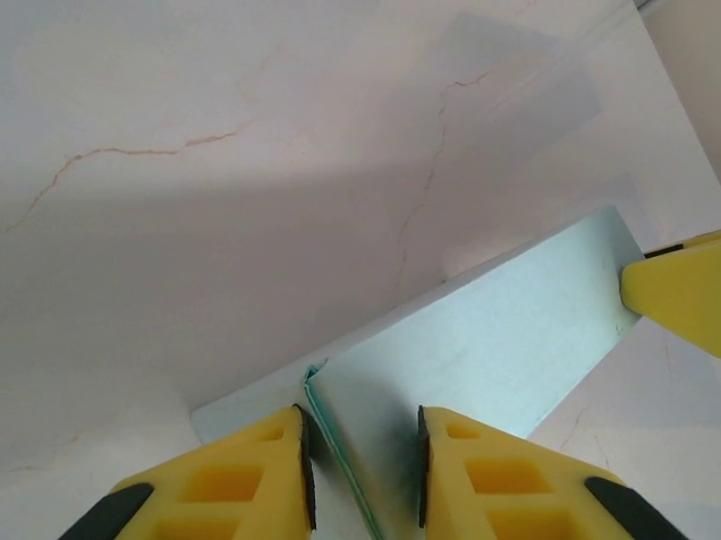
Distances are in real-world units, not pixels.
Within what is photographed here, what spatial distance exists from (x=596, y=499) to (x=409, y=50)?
1.015ft

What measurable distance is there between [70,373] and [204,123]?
12.0 cm

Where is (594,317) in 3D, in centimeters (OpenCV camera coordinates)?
(7.7, 1.6, 14.5)

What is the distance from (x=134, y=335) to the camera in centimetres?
16.4

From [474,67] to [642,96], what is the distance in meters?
0.299

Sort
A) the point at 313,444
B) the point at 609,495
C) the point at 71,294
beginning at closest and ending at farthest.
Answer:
the point at 609,495 → the point at 313,444 → the point at 71,294

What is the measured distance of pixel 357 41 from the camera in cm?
28.2

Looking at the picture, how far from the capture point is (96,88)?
18.5 cm

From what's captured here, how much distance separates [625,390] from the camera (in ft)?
1.036

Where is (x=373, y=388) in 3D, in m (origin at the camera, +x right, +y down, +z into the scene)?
(0.003, 0.024, 0.091)

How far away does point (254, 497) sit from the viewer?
60mm

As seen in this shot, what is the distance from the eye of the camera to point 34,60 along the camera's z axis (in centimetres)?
17.6

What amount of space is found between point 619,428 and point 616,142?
0.939ft

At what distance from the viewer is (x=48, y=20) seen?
18.3 centimetres

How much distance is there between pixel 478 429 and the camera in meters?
0.080

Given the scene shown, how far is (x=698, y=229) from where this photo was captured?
48.2 centimetres

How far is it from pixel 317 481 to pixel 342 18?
10.93 inches

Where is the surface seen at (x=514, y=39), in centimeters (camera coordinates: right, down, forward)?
(13.7, -20.6, 39.3)

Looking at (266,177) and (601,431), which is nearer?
(266,177)

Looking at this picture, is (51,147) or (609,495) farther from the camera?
(51,147)

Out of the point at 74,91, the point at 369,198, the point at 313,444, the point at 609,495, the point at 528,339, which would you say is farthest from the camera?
the point at 369,198

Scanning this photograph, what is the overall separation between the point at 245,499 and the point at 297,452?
0.011 meters

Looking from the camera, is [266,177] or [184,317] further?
[266,177]
